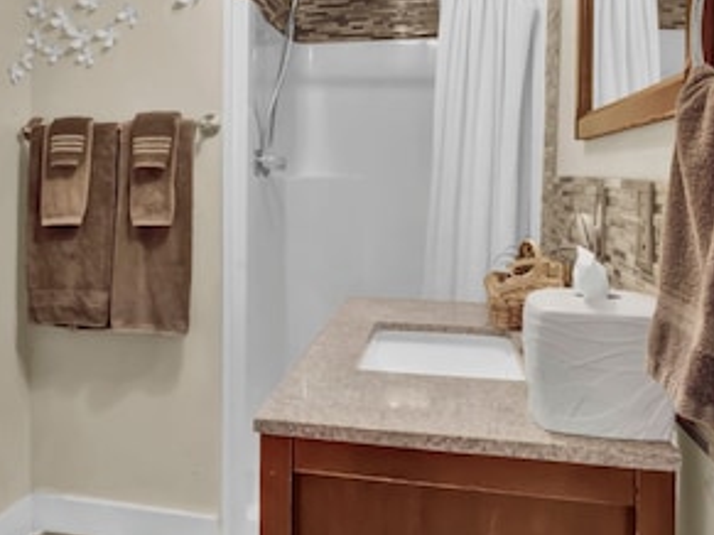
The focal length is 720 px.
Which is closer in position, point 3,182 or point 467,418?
point 467,418

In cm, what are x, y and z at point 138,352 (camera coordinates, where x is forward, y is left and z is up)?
(237, 74, -28)

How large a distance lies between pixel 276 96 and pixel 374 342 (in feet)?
4.06

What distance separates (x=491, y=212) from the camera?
2544mm

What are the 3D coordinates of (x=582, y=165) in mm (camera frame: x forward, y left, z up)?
(1843, -543, 254)

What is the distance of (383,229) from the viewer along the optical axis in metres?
3.12

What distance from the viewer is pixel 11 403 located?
91.4 inches

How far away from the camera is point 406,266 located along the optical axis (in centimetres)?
313

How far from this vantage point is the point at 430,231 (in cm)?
264

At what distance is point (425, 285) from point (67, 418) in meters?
1.35

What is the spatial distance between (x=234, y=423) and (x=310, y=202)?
44.5 inches

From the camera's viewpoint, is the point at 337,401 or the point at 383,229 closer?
the point at 337,401

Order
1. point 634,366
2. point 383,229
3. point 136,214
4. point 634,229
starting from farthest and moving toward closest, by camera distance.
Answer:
point 383,229 > point 136,214 > point 634,229 > point 634,366

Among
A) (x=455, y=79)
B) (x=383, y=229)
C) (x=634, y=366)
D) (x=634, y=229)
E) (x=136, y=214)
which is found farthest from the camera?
(x=383, y=229)

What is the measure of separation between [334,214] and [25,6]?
4.84 feet

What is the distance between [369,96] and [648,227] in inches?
76.0

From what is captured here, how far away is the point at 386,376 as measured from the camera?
139 centimetres

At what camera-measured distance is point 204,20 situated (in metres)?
2.23

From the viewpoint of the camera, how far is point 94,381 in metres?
2.39

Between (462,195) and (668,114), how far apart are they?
4.67 ft

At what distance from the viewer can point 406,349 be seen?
183cm

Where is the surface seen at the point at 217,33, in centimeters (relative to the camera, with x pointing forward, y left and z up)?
(223, 45, 75)

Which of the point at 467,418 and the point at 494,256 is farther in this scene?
the point at 494,256
